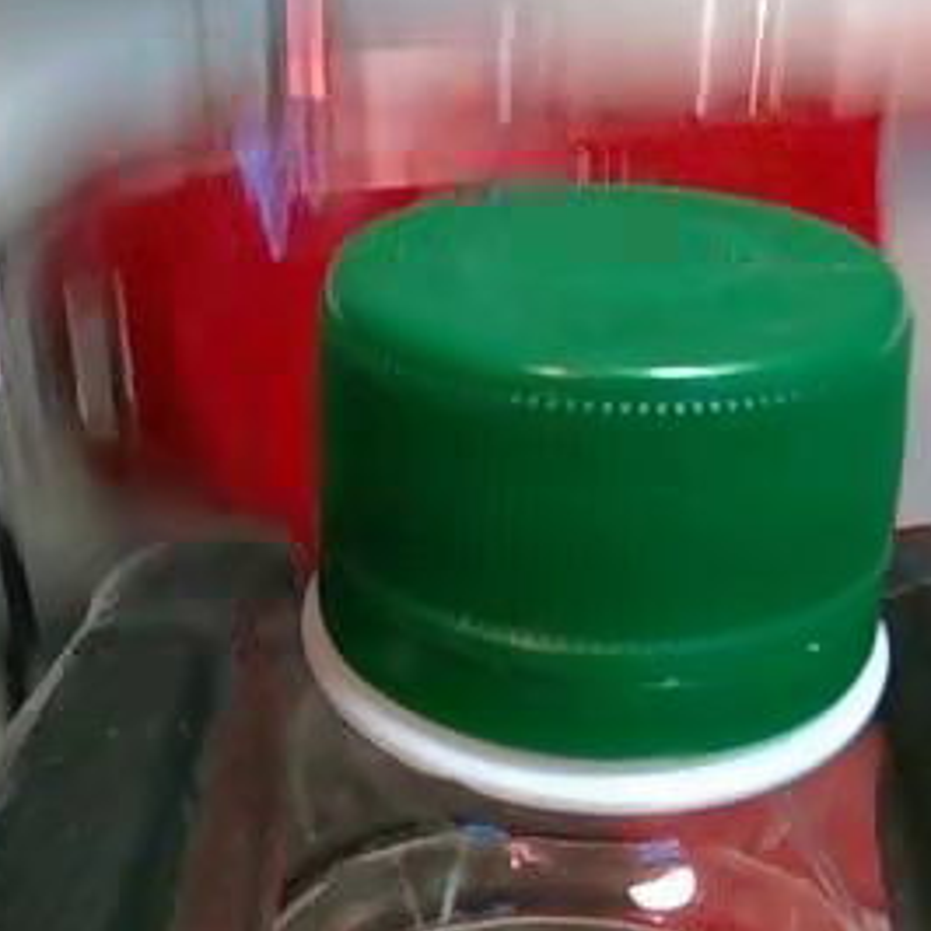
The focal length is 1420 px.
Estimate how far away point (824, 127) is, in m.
0.319
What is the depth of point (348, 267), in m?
0.072
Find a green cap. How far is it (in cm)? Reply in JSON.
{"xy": [603, 467], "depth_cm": 6.2}
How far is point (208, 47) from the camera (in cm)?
48.7
